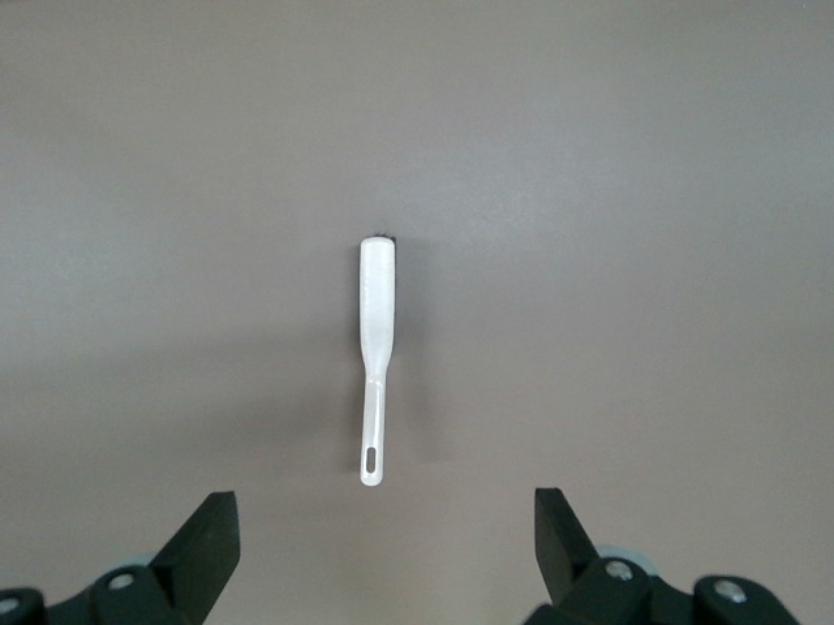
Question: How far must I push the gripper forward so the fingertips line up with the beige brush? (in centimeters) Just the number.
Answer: 40.1

